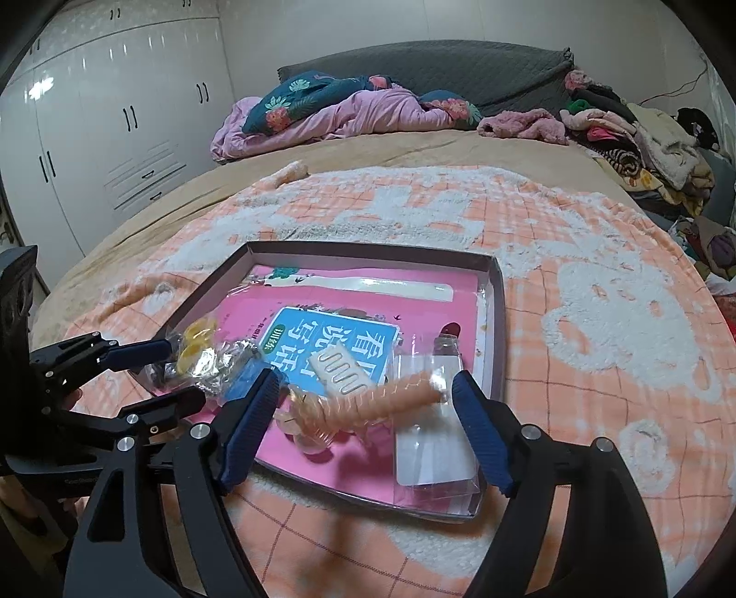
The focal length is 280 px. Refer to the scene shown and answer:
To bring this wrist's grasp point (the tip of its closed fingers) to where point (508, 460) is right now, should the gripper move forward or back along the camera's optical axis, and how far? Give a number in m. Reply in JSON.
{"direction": "back", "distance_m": 0.069}

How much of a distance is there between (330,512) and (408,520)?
0.155ft

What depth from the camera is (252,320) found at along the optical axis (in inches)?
10.84

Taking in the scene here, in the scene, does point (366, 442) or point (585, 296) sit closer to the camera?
point (366, 442)

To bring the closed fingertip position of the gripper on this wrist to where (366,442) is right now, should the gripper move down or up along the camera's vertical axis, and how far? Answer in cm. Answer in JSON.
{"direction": "down", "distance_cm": 5.6}

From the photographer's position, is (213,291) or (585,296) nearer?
(585,296)

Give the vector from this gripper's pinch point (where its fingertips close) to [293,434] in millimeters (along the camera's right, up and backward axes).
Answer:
(-47, -49, -35)

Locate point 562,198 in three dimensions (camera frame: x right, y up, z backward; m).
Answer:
(0.380, 0.200, -0.418)

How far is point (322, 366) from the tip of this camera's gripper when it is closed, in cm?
5.8

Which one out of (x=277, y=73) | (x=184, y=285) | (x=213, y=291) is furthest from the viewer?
(x=277, y=73)

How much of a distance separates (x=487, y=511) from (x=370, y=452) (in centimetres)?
8.6

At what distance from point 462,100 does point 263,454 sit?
1486 mm

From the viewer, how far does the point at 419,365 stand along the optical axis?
148 millimetres

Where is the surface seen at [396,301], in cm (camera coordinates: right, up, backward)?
(3.0, 0.0, -27.1)

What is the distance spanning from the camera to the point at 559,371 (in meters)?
0.181

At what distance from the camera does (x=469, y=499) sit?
0.107 m

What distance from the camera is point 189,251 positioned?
455mm

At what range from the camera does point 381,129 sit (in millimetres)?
1164

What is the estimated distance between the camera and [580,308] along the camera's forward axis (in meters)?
0.226

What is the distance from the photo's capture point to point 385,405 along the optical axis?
116 millimetres

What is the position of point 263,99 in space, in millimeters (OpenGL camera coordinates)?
(-537, 1076, -1140)

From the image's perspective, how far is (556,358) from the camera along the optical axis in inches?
7.52

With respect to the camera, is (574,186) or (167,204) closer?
(574,186)

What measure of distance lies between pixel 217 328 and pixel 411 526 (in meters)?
0.218

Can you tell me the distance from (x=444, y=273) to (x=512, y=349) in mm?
105

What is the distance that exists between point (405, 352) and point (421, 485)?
0.074m

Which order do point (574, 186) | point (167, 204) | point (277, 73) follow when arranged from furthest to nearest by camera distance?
1. point (277, 73)
2. point (167, 204)
3. point (574, 186)
